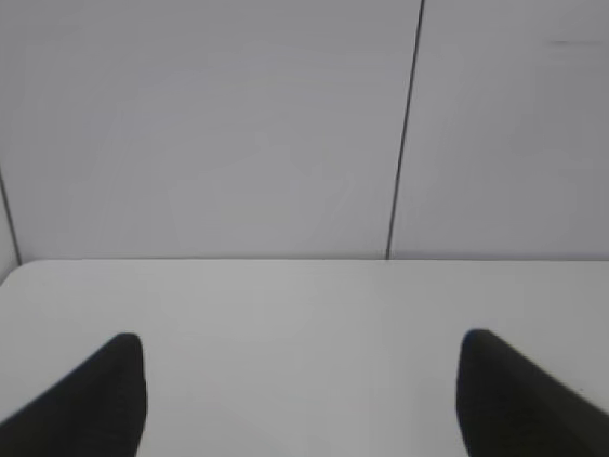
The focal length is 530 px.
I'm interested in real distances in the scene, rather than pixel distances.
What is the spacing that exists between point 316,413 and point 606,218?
0.39 m

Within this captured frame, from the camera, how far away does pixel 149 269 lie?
0.56 m

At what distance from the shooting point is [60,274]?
0.55 m

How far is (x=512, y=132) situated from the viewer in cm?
53.1

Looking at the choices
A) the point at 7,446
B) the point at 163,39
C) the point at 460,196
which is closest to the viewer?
the point at 7,446

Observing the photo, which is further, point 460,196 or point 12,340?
point 460,196

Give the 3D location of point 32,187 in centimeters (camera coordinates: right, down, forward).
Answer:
(-27.5, -4.1, 53.5)

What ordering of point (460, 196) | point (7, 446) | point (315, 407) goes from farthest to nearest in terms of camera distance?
1. point (460, 196)
2. point (315, 407)
3. point (7, 446)

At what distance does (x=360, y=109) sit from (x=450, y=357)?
24.1cm

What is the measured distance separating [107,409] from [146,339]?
38.9 centimetres

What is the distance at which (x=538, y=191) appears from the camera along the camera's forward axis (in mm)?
564

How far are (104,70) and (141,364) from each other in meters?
0.43

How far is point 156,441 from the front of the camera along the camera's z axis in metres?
0.38

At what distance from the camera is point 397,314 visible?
50.9 cm

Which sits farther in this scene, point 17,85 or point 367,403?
point 17,85

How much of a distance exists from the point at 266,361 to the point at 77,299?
0.667 feet

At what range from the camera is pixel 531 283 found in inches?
22.00

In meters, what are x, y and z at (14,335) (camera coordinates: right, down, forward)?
(-0.254, 0.093, 0.467)

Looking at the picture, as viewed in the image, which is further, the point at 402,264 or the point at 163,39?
the point at 402,264

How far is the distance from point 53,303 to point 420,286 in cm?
36.0

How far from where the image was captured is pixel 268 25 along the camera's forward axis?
472 mm

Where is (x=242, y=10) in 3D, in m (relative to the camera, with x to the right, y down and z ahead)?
(-0.054, -0.192, 0.464)

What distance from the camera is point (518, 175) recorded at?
555 mm
